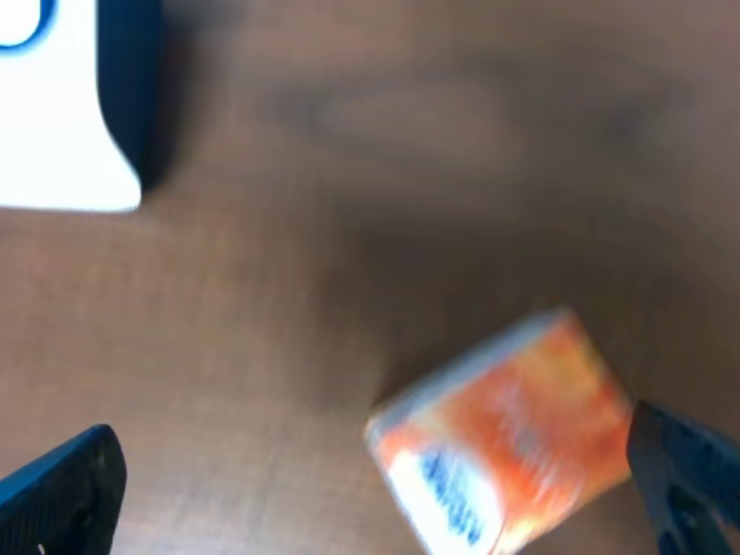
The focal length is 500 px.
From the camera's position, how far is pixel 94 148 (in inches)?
6.07

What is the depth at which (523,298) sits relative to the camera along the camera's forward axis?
191mm

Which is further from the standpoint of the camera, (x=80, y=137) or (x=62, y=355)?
(x=62, y=355)

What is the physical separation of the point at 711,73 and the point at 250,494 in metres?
0.25

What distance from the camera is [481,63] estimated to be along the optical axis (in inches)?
8.27

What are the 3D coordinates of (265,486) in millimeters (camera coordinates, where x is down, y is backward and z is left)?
(73, -174, 36)

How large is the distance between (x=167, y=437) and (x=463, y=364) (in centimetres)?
10.9

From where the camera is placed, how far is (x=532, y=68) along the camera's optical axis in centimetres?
21.1

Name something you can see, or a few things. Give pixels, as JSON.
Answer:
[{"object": "small orange packet", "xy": [504, 449]}]

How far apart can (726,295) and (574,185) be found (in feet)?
0.24

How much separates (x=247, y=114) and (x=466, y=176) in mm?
92

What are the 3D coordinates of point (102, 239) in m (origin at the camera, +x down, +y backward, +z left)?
(-0.014, -0.188, 0.102)

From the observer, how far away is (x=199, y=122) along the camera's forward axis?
0.20m

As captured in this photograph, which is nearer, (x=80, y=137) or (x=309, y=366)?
(x=80, y=137)

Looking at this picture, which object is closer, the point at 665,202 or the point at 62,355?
the point at 62,355

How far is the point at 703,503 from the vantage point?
0.08 m

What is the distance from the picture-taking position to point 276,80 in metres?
0.20

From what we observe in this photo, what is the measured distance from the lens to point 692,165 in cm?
20.5
